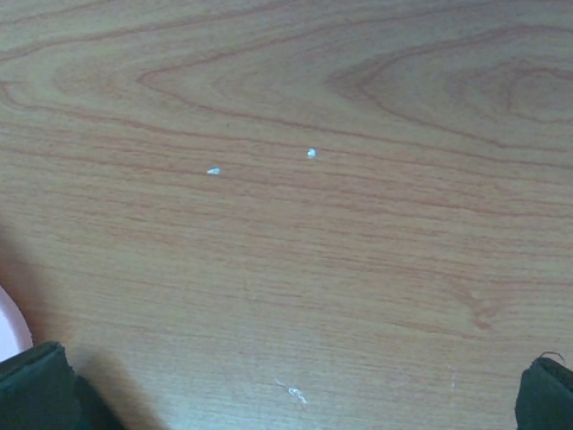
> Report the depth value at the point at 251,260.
Approx. 6.5 inches
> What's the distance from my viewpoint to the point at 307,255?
Approx. 6.4 inches
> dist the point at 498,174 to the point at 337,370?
Approx. 3.4 inches
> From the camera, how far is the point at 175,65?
Approx. 6.6 inches
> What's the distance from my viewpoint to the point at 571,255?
Approx. 5.7 inches
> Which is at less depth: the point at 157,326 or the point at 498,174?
The point at 498,174
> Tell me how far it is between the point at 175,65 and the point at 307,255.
Approx. 3.3 inches
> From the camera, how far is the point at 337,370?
Approx. 6.4 inches
